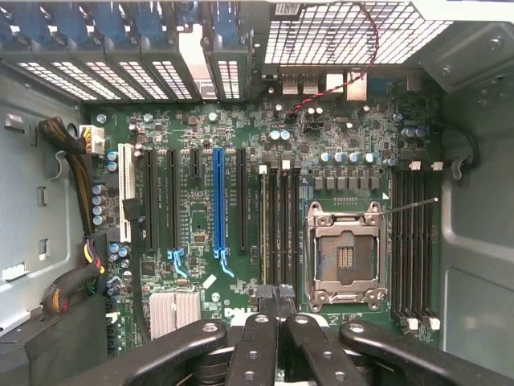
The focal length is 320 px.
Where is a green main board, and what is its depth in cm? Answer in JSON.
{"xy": [243, 126], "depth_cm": 29.0}
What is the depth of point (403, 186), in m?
0.29
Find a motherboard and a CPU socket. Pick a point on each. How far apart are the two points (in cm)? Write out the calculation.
Motherboard: at (261, 192), depth ≈ 28.8 cm
CPU socket: at (345, 249), depth ≈ 29.4 cm
Offset across the image ≈ 9.5 cm
Depth offset = 29.4 - 28.8 = 0.6 cm
Total distance = √(offset across the image² + depth offset²) = √(9.5² + 0.6²) = 9.5 cm
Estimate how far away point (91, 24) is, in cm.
17.0
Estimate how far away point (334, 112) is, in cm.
29.2
